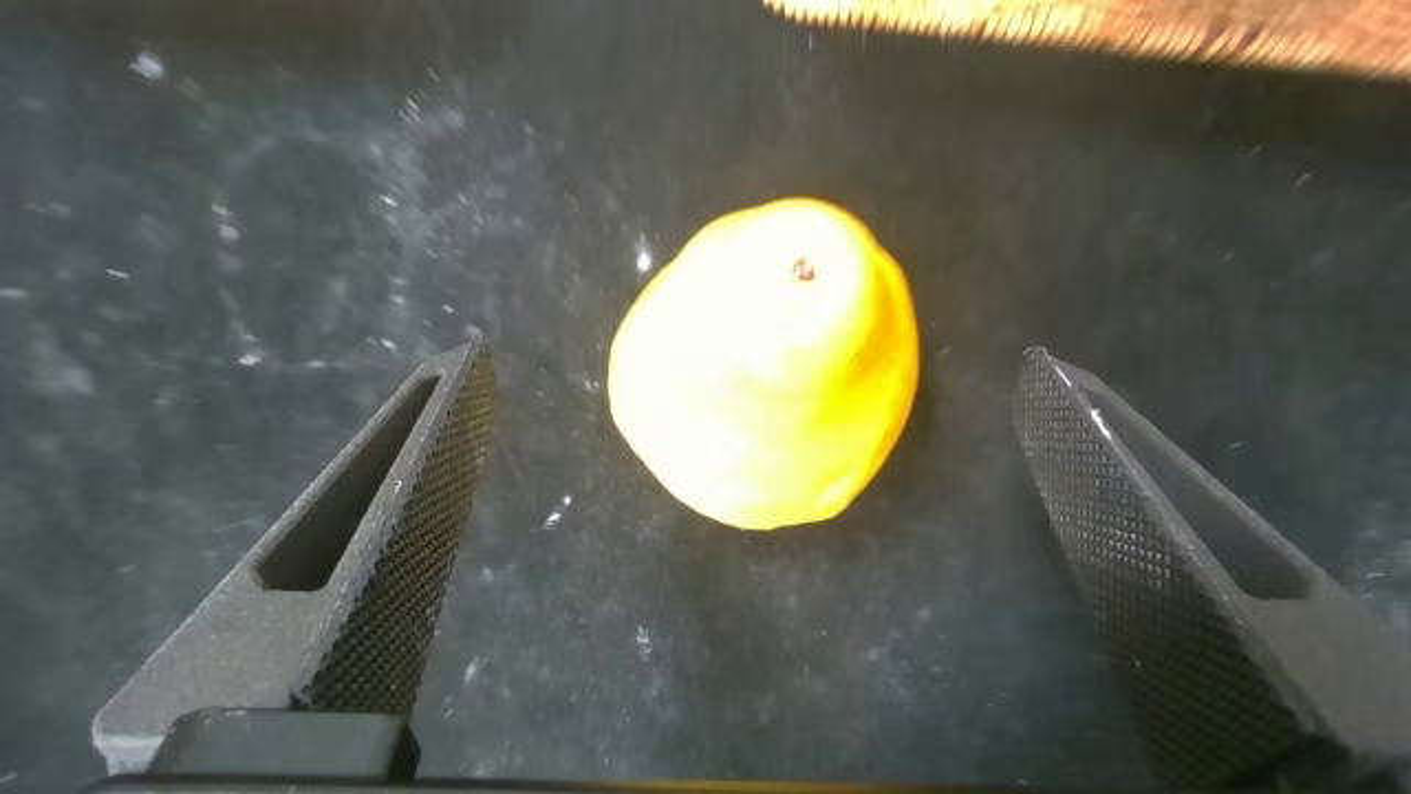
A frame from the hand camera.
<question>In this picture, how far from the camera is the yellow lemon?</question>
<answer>12.1 centimetres</answer>
